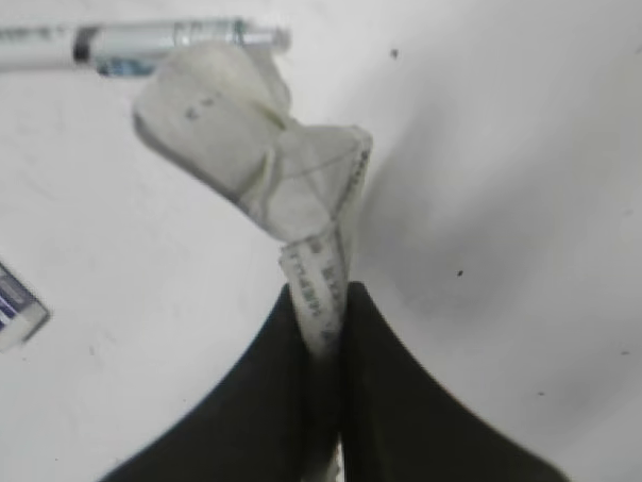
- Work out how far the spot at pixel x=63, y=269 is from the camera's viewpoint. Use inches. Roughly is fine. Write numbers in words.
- Eight inches.
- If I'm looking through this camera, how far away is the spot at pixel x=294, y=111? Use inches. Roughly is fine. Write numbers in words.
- Six inches.
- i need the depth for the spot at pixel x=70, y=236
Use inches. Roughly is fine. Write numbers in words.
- Seven inches.
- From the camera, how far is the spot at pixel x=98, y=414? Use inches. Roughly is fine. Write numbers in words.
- Nine inches.
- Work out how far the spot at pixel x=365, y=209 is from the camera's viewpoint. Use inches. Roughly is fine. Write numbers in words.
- Seven inches.
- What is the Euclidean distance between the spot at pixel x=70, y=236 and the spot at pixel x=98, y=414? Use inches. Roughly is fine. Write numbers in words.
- Three inches.
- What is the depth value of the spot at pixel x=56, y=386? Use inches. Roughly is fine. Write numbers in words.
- Eight inches.
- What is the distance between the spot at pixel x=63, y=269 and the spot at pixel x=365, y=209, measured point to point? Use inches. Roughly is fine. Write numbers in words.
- Four inches.
